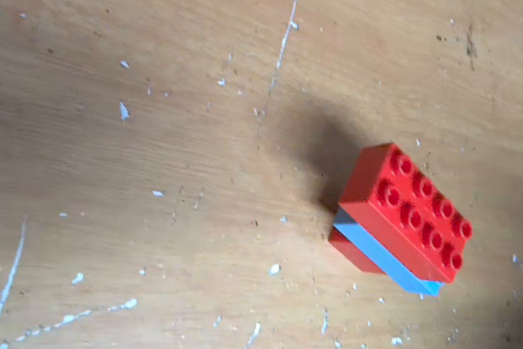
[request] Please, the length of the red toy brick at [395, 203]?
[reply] 6.9 cm.
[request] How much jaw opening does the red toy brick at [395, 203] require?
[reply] 3.5 cm.
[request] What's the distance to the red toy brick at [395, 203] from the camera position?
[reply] 19.2 cm.
